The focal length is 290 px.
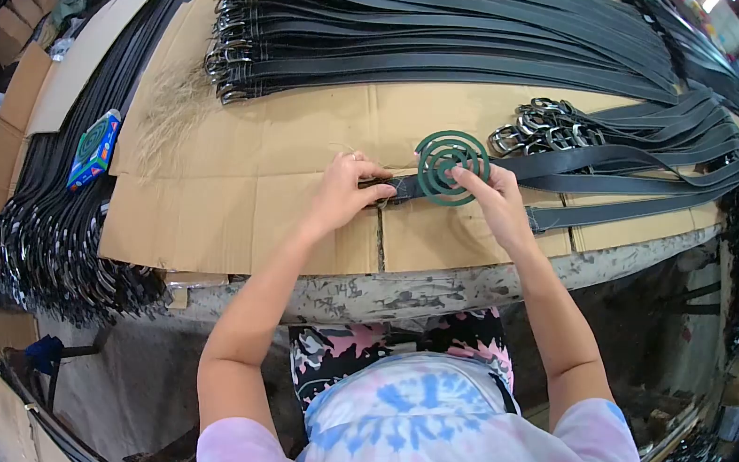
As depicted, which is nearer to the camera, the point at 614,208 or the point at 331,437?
the point at 331,437

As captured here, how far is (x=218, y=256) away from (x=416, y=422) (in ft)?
1.114

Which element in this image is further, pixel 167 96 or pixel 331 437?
pixel 167 96

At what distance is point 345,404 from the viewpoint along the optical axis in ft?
1.087

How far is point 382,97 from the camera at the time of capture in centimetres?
44.2

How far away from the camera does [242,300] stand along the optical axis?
29.3 cm

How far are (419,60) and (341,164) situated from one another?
0.819ft

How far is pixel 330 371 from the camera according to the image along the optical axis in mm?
427

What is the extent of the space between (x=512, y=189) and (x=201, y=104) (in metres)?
0.513

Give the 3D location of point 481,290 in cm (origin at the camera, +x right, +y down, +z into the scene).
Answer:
(15.2, 8.1, 36.5)

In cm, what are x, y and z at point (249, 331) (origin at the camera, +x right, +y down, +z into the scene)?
(-13.3, 11.3, 28.9)

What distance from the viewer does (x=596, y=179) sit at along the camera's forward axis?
14.31 inches

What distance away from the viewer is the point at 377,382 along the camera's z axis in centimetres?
34.3

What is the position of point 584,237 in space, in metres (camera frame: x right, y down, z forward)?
(0.341, 0.014, 0.363)

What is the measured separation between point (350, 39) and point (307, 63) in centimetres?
8.1

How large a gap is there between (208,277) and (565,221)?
0.553m

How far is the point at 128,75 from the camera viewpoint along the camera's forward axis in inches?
16.64

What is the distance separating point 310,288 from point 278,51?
38.3 cm

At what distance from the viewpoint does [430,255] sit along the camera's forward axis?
37.7 centimetres

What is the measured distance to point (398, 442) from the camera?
22.7 centimetres
